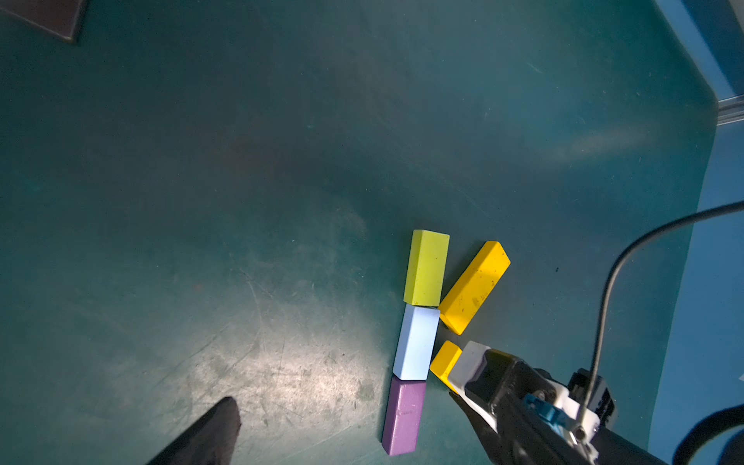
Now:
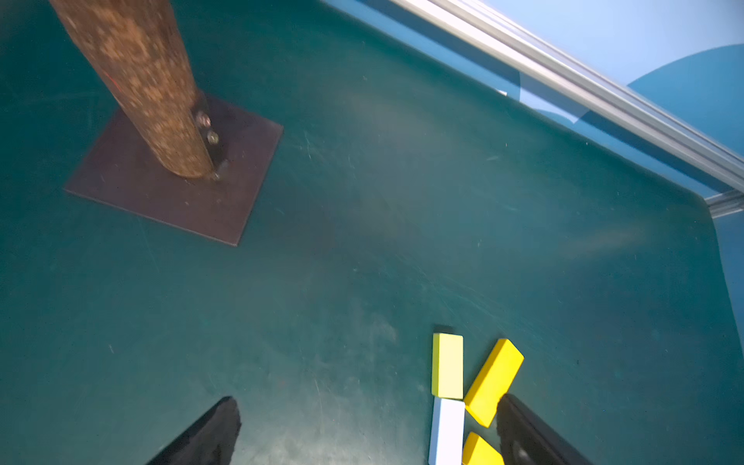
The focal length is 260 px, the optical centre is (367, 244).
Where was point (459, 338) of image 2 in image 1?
[446, 238]
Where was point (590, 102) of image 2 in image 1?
out of view
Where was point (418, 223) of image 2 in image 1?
[410, 70]
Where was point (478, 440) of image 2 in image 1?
[449, 346]
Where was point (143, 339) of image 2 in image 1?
out of view
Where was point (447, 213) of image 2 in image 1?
[453, 62]
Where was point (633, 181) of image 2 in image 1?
[668, 64]
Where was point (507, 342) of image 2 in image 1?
[497, 245]
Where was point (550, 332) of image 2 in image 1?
[539, 235]
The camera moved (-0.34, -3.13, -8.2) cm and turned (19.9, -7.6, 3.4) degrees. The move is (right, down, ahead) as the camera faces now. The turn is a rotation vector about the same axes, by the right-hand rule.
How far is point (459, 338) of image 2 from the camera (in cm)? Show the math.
Same point in image 1: (446, 238)
Lens distortion: small
With the camera's turn undone = (446, 238) rotated by (-19.9, 7.6, -3.4) degrees = (494, 327)
Disparity in x = 494 - 459 = 35 px
Pixels from centre = 494 - 367 = 127 px
Depth = (focal length * move right - pixels from centre * move ahead) / disparity = (260 * (-0.34) - 127 * (-8.2)) / 35 = (-88.4 - (-1041.4)) / 35 = 953 / 35 = 27.2 cm
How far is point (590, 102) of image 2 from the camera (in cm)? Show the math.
Same point in image 1: out of view, so can't triangulate
Estimated depth ≈ 38.9 cm
